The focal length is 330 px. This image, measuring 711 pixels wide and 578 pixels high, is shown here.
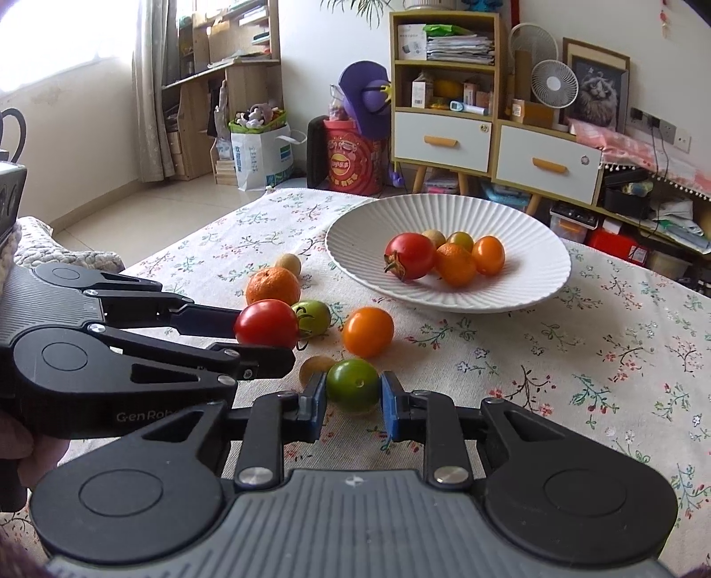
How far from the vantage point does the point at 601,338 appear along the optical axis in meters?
0.22

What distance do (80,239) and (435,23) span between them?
1.96 meters

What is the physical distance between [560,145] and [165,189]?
215.5 centimetres

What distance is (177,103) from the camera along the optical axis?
1702mm

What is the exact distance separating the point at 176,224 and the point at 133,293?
4.632ft

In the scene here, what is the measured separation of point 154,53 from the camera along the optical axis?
4.569ft

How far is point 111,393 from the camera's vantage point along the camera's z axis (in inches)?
2.97

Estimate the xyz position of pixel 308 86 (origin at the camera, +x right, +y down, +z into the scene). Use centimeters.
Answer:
(-22.8, -111.0, 143.1)

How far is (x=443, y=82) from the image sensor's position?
3.344 feet

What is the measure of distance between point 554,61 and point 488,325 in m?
1.15

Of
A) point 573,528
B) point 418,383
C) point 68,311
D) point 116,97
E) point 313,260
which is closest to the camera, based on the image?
point 573,528

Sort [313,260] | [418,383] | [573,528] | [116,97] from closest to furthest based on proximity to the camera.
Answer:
[573,528] < [418,383] < [313,260] < [116,97]

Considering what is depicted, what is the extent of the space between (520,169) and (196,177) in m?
1.95

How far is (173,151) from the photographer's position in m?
1.83

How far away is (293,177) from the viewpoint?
166.8 centimetres

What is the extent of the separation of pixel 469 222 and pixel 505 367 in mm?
179

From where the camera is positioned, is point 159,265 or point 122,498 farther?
point 159,265

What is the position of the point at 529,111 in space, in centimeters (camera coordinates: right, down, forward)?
(57.5, -61.8, 82.9)

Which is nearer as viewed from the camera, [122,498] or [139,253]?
[122,498]

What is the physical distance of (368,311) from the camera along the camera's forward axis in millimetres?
216

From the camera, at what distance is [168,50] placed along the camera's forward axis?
1.53 m

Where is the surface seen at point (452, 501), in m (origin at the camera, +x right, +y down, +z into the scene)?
(0.017, 0.035, 0.048)

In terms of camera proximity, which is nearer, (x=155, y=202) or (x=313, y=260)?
(x=313, y=260)
